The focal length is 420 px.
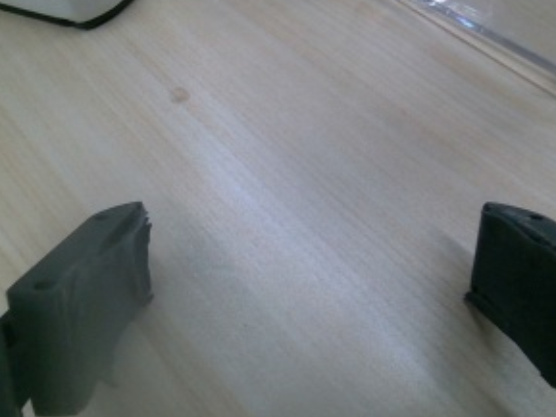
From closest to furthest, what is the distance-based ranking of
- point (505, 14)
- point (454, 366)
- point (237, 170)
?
point (454, 366)
point (237, 170)
point (505, 14)

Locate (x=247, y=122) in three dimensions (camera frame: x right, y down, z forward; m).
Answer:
(-0.009, -0.026, 0.124)

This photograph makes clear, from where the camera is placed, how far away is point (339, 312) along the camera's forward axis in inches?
3.88

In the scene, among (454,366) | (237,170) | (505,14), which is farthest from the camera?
(505,14)

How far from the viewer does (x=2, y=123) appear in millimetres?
124

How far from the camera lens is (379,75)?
132 mm

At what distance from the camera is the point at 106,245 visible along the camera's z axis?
0.238 feet

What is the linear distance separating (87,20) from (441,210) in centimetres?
13.2

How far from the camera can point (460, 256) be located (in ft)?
0.344

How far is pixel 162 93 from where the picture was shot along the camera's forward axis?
0.129 meters

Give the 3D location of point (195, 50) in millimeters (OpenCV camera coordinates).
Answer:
(-27, -52, 137)

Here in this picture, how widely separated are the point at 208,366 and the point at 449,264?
0.062 metres

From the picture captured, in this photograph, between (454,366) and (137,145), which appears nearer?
(454,366)

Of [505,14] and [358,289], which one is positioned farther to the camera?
[505,14]

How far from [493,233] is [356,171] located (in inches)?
1.68

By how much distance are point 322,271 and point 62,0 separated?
0.411ft

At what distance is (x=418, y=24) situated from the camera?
0.142 m

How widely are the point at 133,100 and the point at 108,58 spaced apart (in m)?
0.021

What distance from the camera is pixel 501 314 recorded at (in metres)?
0.084

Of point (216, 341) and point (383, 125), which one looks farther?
point (383, 125)

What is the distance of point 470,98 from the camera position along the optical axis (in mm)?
128

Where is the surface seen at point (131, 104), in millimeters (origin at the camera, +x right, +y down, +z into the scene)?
(-45, -32, 127)

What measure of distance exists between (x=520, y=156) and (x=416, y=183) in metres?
0.032
